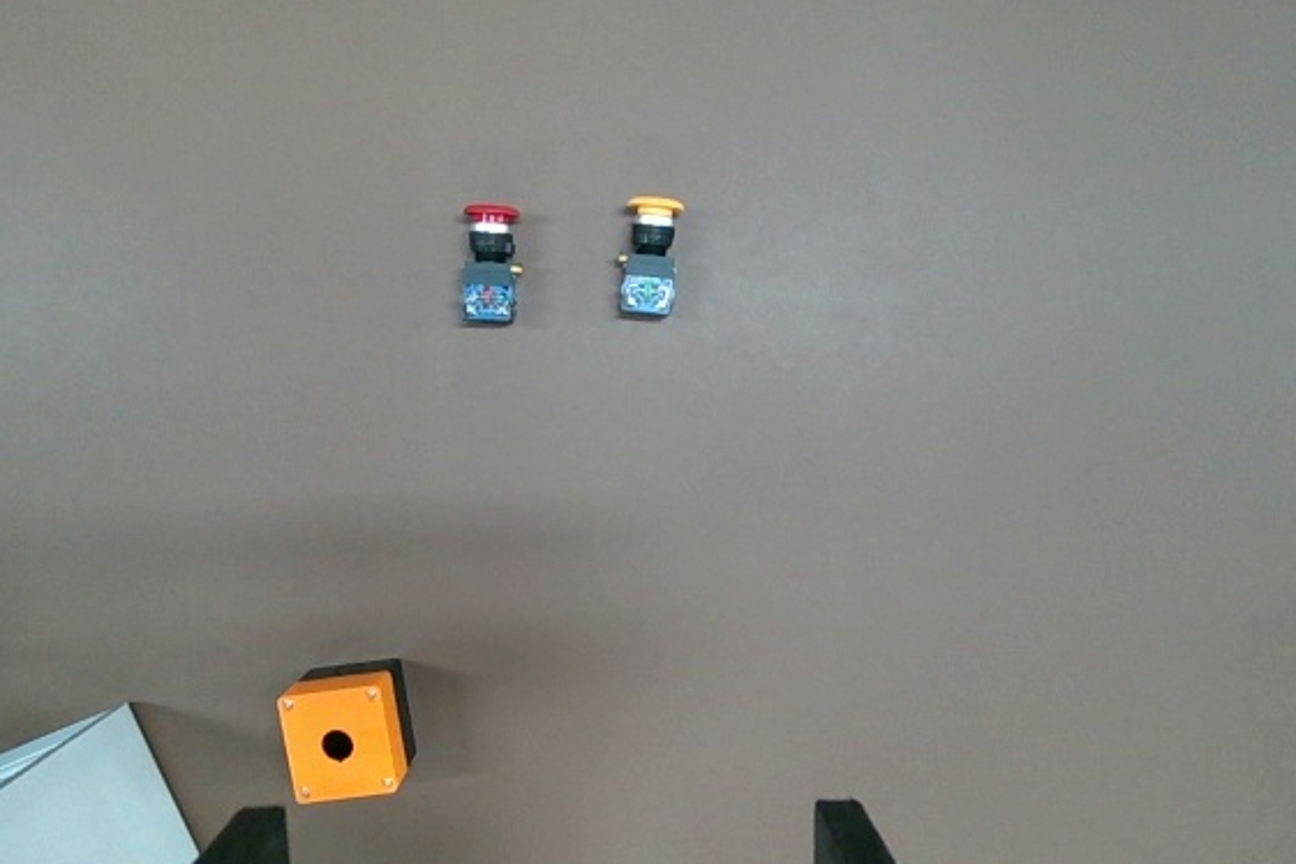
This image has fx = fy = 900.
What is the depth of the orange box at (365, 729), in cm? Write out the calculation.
True size ≈ 8.6 cm
Edges: (284, 741), (410, 723)
Size in pixels = √((410 − 284)² + (741 − 723)²) = 127 px
Distance = focal length × true size / size in pixels = 900 × 8.6 / 127 = 60.9 cm
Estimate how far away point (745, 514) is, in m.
0.649
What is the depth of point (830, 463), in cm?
64.3
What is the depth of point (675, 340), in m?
0.634
